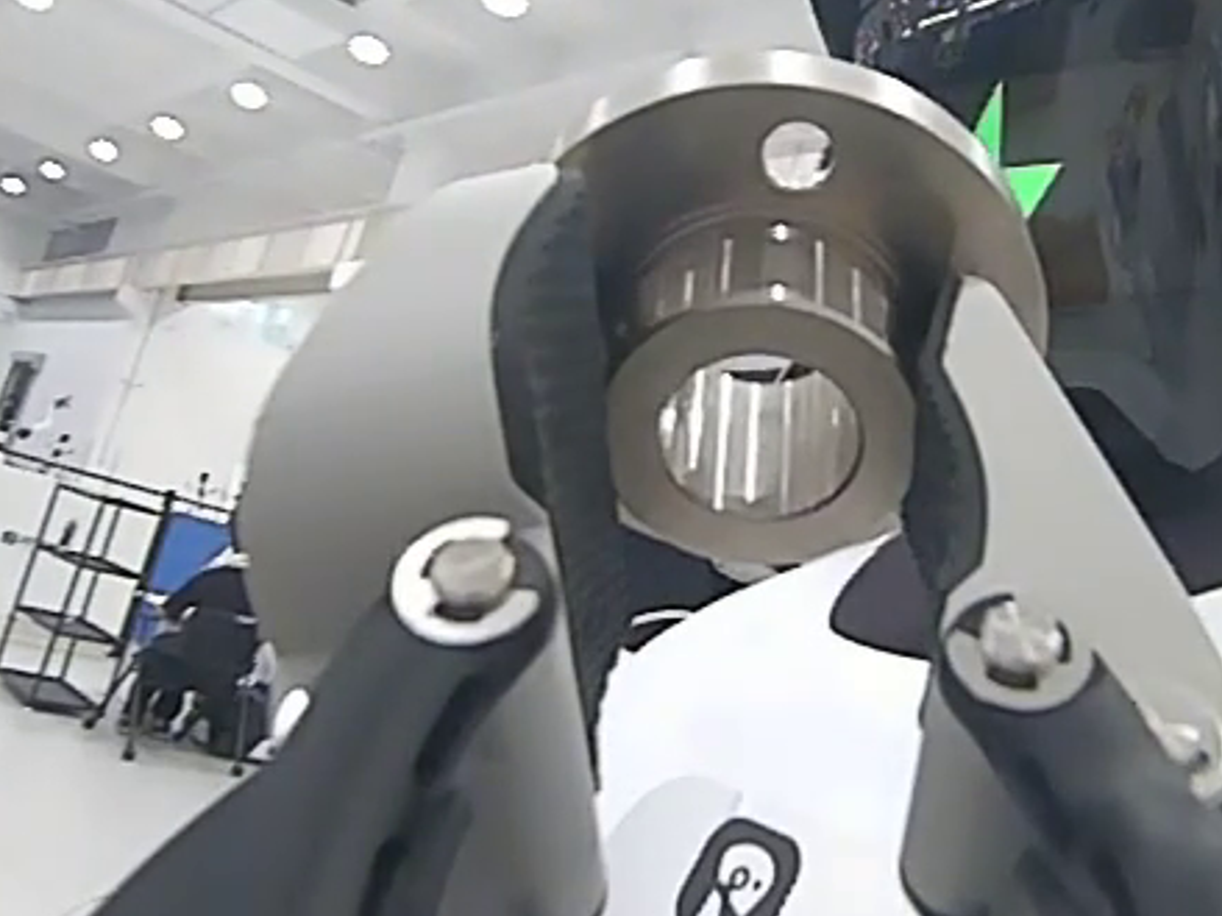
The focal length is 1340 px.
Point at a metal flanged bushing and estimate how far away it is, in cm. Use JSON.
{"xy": [780, 212], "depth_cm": 12.5}
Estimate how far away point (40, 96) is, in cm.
725.9
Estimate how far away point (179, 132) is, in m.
7.497
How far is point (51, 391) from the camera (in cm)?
656.8
